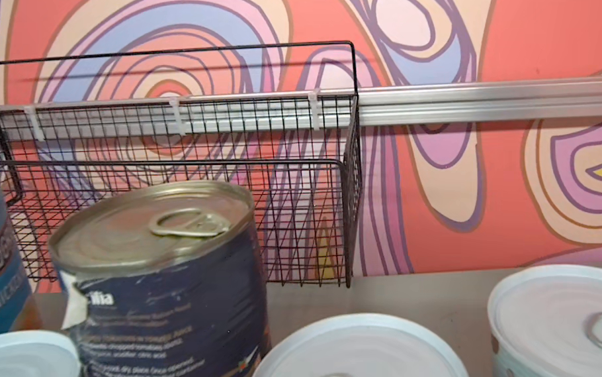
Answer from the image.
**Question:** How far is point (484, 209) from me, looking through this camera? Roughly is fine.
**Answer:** 46 centimeters

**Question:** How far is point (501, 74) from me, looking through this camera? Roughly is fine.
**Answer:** 41 centimeters

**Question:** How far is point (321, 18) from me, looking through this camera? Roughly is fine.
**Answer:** 43 centimeters

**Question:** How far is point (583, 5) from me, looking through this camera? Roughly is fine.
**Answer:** 37 centimeters

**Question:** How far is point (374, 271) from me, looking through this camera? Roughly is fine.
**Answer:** 51 centimeters

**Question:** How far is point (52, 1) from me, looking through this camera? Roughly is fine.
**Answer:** 48 centimeters

